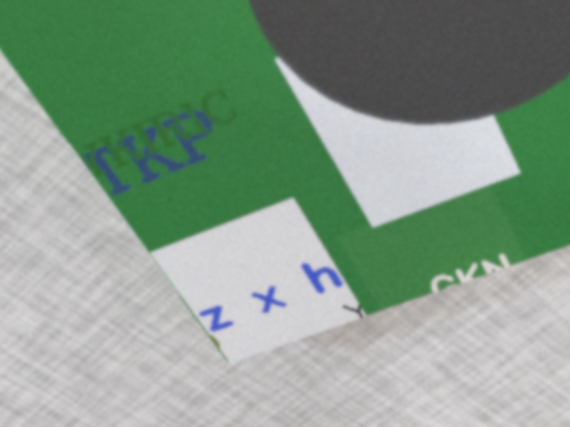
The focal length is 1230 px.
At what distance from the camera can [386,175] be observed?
25.6 cm

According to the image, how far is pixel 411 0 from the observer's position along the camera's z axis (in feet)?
0.534

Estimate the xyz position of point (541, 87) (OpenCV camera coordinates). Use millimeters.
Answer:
(36, -17, 171)

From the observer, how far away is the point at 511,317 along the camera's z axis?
30.0cm

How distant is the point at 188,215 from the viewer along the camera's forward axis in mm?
264

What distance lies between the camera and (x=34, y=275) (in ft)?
0.969

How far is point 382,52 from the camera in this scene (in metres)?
0.168

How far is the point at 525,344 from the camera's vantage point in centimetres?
30.6

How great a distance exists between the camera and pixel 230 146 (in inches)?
9.95

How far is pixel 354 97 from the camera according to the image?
172mm

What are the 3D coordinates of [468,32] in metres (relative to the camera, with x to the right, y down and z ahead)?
(0.025, -0.024, 0.166)
